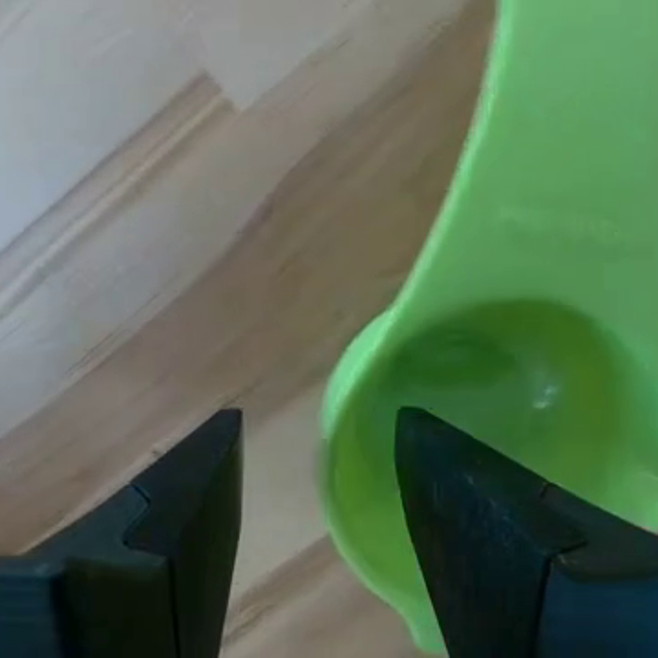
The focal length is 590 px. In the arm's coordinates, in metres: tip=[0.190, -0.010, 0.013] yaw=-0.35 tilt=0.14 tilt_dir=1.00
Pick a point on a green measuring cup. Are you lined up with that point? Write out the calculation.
Green measuring cup: at (521, 340)
Where the gripper would land: (313, 391)
Gap right in the image ≈ 0.040 m
Gap up in the image ≈ 0.016 m
Image right, in the arm's axes = (cos(yaw), sin(yaw)) = (cos(-0.35), sin(-0.35)) = (0.939, -0.343)
Image up, in the arm's axes = (-sin(yaw), cos(yaw)) = (0.343, 0.939)
Move = gap right × image right + gap up × image up = 0.040 × (0.939, -0.343) + 0.016 × (0.343, 0.939) = (0.043, 0.001) m
Goal = tip + move = (0.190, -0.010) + (0.043, 0.001) = (0.233, -0.009) m
Distance to move = √(0.043² + 0.001²) = 0.043 m
Lined up (within 0.02 m)? 0.043 ≥ 0.02, so no
